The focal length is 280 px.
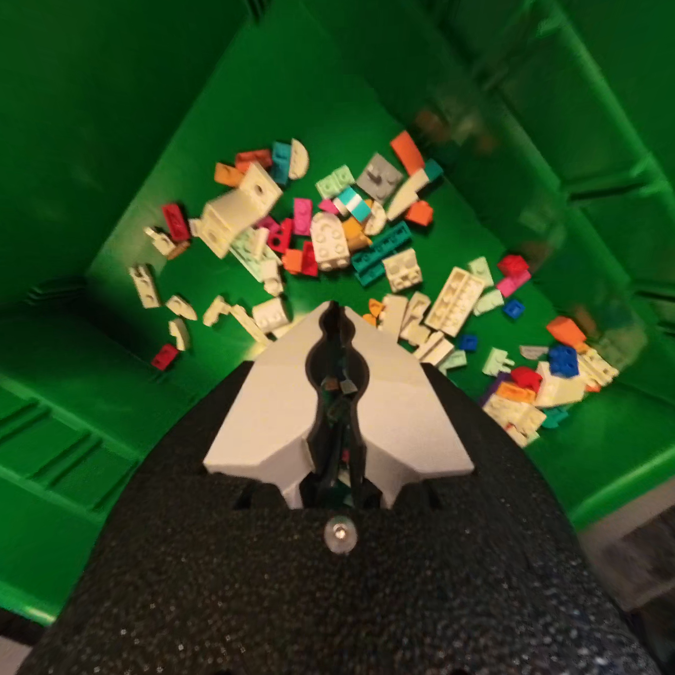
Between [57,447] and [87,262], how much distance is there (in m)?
0.09

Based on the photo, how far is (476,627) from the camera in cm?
4.0

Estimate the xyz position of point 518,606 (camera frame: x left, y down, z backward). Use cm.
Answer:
(-2.7, 4.0, -4.2)

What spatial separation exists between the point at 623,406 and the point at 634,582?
188.6 centimetres

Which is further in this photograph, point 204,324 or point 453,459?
point 204,324

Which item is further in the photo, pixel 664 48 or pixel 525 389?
pixel 525 389

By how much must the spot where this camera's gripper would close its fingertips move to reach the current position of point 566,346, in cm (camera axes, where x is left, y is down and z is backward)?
(-12.8, 2.0, -0.6)

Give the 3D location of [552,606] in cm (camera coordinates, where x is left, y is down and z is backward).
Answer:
(-3.2, 4.0, -4.2)

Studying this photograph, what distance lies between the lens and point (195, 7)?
96 millimetres

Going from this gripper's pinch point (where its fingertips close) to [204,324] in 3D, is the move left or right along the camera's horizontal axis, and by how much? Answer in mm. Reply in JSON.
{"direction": "left", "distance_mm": 75}

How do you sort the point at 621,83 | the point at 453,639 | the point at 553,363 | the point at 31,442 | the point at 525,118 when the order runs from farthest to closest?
the point at 553,363
the point at 31,442
the point at 525,118
the point at 621,83
the point at 453,639

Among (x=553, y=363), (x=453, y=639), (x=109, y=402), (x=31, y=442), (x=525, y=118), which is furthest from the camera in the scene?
(x=553, y=363)

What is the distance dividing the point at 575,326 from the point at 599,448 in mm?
68

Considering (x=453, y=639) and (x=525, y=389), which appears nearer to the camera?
(x=453, y=639)

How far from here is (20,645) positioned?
141.5 centimetres

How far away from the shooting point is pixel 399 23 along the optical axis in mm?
88

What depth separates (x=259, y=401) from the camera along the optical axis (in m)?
0.08

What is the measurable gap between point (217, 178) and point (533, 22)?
4.74 inches

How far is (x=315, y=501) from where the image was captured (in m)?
0.17

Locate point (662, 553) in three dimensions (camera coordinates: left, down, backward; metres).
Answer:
(-1.360, 0.903, -1.186)

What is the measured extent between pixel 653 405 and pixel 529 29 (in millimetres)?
181

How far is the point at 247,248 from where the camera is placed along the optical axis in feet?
0.47

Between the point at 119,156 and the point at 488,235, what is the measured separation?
16.9 cm

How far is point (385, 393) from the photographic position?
84 millimetres

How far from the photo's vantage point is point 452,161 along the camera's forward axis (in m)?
0.12

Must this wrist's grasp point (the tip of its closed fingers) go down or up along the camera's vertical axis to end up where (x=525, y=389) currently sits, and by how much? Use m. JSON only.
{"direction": "down", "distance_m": 0.045}

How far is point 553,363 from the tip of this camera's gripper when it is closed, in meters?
0.12
